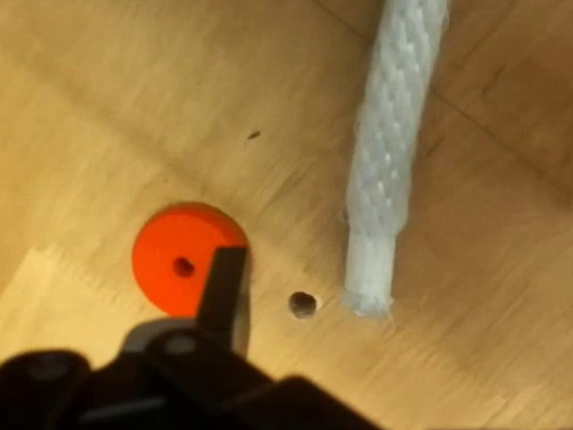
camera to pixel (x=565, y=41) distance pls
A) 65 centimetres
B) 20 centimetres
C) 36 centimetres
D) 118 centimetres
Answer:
B
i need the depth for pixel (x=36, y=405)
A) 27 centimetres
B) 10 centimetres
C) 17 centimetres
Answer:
B
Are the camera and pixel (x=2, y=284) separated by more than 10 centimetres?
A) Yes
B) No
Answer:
A
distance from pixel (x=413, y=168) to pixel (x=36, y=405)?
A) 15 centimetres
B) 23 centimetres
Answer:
A
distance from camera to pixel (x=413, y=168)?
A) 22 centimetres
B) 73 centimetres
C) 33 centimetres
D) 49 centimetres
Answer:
A
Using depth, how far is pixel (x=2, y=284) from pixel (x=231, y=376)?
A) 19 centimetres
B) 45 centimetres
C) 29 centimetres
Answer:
A
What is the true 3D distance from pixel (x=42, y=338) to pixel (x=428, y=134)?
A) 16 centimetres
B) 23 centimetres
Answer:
A
